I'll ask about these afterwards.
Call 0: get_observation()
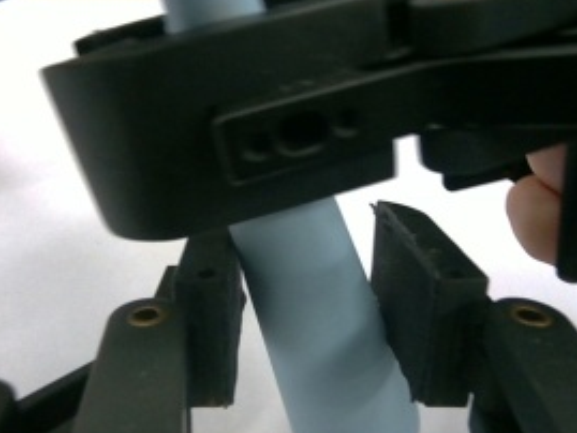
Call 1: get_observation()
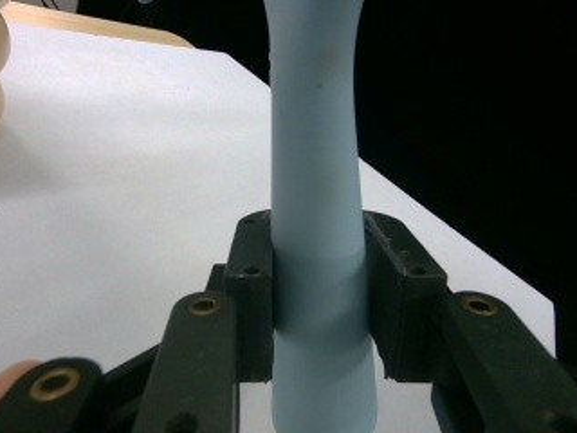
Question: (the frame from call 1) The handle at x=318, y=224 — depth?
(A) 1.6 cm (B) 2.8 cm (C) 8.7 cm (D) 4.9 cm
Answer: (C)

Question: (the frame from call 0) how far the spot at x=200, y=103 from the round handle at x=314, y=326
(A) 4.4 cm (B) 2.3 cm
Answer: (A)

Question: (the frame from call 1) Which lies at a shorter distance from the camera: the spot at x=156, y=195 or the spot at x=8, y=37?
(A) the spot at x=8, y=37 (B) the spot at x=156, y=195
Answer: (A)

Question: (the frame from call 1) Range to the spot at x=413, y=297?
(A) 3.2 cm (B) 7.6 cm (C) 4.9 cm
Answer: (B)

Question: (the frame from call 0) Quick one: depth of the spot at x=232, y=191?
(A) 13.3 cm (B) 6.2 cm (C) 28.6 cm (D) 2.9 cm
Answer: (B)

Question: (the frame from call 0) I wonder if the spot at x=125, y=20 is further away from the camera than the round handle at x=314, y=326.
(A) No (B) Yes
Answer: (B)

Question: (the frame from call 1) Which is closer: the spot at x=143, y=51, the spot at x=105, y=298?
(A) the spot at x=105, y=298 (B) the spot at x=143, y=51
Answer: (A)

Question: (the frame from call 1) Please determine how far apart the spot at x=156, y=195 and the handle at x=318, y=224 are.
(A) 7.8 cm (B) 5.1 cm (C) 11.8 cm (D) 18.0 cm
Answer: (D)

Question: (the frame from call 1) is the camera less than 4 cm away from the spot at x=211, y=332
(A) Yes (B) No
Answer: (B)

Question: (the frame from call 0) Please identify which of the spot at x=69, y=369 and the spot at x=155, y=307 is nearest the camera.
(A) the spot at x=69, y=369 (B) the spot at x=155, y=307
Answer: (B)

